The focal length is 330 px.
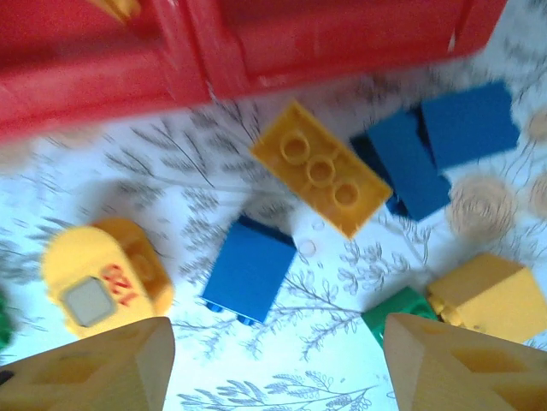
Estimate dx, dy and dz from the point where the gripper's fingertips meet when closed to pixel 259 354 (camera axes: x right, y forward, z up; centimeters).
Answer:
(-1.0, 9.1, -4.7)

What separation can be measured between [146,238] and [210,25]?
110 mm

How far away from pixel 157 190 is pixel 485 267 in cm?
17.4

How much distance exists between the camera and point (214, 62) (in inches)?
5.04

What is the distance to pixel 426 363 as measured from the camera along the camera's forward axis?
0.231 ft

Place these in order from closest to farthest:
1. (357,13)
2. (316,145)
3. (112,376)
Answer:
(112,376) → (357,13) → (316,145)

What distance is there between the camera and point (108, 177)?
17.5cm

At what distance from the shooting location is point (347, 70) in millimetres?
142

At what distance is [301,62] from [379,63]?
0.03m

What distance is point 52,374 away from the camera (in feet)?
0.21

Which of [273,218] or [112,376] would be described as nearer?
[112,376]

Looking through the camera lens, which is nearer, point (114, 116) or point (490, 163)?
point (114, 116)

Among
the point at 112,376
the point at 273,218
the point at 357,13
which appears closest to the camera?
the point at 112,376

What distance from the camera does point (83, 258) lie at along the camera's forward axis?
146 millimetres

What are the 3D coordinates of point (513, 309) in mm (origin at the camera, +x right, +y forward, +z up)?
(110, 153, -48)

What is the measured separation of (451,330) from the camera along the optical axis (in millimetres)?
77

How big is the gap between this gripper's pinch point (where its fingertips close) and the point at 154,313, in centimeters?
8.2

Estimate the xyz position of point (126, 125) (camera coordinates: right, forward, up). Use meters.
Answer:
(-0.078, 0.173, 0.042)

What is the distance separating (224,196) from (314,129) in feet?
0.19

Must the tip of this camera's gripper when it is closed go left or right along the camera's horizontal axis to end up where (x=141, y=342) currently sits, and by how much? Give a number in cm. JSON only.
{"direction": "left", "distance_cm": 3.1}

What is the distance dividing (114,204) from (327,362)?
0.14m

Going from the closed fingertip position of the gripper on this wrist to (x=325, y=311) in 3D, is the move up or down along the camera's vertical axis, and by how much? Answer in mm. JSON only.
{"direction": "down", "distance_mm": 23}

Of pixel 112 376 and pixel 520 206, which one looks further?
pixel 520 206

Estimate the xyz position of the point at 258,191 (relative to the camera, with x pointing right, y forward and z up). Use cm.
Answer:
(-0.9, 17.7, 0.7)

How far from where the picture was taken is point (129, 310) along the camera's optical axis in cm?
14.9

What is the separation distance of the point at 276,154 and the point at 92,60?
0.273 ft

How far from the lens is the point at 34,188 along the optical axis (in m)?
0.17
